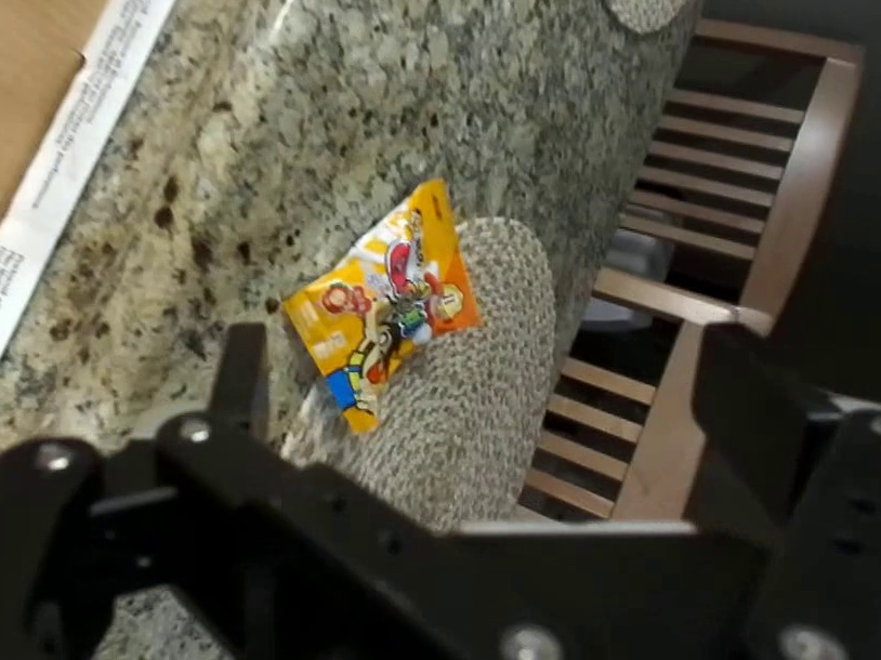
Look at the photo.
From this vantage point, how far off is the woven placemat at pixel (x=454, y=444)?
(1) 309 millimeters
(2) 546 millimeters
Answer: 2
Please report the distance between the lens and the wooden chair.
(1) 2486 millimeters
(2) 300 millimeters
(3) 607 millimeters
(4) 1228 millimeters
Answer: 4
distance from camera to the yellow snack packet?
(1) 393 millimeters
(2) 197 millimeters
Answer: 1
